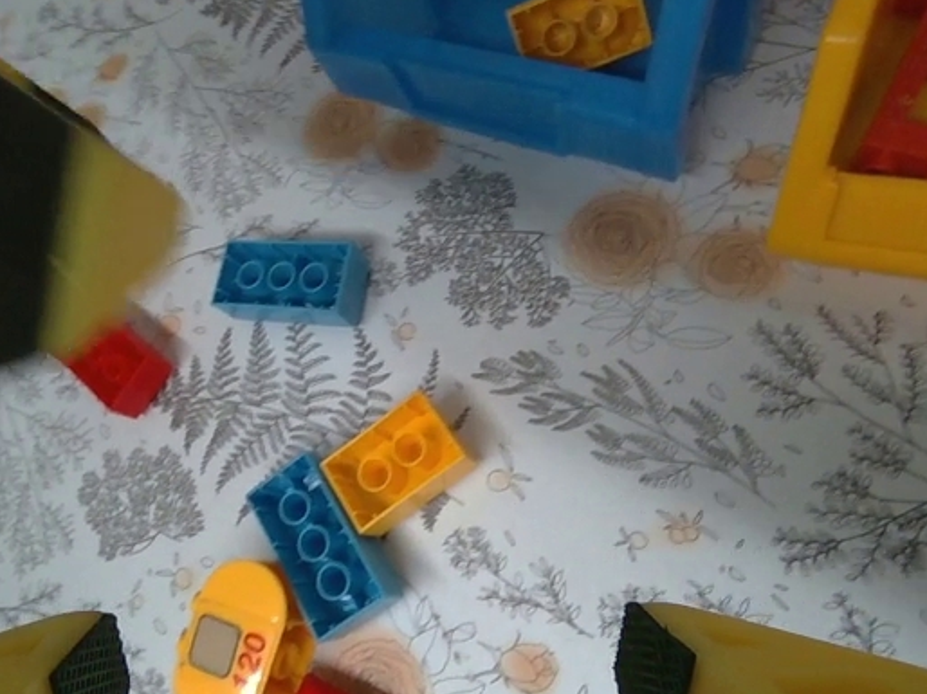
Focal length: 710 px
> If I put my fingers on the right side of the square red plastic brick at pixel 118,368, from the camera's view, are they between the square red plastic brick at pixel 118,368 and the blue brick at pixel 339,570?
yes
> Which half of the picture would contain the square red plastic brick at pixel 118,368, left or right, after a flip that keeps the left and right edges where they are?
left
